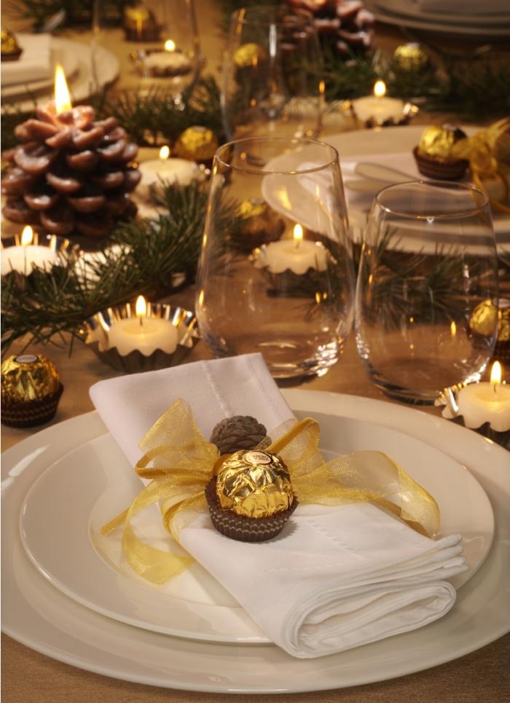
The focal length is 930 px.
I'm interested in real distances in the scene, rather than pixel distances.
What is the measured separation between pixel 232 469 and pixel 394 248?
0.73 feet

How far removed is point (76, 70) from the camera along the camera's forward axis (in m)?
1.29

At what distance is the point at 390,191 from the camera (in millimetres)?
611

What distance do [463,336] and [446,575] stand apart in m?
0.25

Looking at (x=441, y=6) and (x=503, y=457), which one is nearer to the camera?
(x=503, y=457)

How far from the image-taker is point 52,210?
935 mm

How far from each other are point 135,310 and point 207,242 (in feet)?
0.53

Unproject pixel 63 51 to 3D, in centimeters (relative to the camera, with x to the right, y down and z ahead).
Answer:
(-28, -43, 134)

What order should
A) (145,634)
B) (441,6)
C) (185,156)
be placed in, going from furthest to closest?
(441,6), (185,156), (145,634)

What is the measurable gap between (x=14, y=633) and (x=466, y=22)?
4.37 ft

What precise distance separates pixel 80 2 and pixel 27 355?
125 centimetres

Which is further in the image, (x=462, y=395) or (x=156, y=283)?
(x=156, y=283)

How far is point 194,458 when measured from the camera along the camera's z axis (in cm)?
49

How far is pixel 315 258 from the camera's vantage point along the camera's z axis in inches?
23.2

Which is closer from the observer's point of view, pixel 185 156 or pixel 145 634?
pixel 145 634

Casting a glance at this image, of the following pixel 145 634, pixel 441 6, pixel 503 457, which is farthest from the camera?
pixel 441 6

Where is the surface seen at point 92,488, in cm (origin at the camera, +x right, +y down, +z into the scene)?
(-9, 7, 50)

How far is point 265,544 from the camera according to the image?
1.42 ft

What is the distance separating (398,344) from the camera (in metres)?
0.63

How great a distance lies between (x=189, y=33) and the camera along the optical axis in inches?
45.3

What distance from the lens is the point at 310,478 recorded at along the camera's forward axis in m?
0.48

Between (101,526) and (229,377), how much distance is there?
13 centimetres

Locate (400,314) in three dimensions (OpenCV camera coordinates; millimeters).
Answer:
(96, -25, 620)
